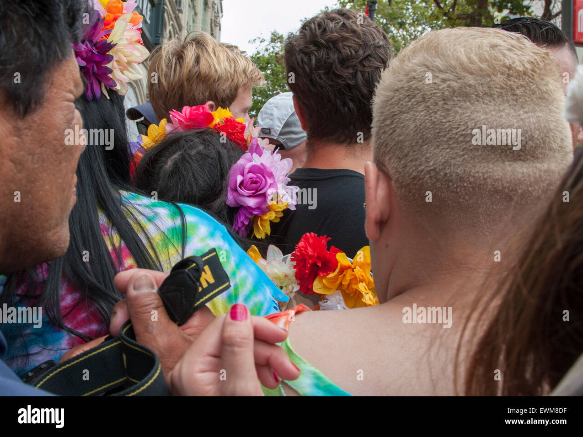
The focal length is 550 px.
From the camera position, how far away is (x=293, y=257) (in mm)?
2344

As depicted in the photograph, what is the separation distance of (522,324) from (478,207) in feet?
1.45

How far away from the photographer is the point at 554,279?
2.65ft

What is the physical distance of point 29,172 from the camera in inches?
49.3

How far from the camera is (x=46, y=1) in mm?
1202

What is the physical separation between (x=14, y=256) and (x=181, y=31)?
22619 mm

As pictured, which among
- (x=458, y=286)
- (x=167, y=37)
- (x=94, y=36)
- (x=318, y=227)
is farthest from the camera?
(x=167, y=37)

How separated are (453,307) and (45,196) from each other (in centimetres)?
99

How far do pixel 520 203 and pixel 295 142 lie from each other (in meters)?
3.09

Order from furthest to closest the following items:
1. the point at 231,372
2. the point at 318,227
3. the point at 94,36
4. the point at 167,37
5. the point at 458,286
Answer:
the point at 167,37, the point at 318,227, the point at 94,36, the point at 458,286, the point at 231,372

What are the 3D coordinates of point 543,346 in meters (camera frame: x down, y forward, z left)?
(0.20, 0.85, -0.39)

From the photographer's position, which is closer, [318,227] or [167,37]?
[318,227]

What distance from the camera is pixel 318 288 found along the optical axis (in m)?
2.34

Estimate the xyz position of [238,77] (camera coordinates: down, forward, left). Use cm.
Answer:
(-90, 349, 34)

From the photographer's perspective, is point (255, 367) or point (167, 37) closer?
point (255, 367)

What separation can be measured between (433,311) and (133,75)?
4.92ft

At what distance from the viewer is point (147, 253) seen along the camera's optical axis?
1675 mm

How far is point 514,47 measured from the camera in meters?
1.34

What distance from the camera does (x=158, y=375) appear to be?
41.8 inches

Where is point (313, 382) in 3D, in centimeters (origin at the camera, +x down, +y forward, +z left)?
(34, 114, -5)

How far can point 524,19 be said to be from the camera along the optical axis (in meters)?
3.31

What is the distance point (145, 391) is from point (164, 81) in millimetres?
2803

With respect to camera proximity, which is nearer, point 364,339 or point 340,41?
point 364,339
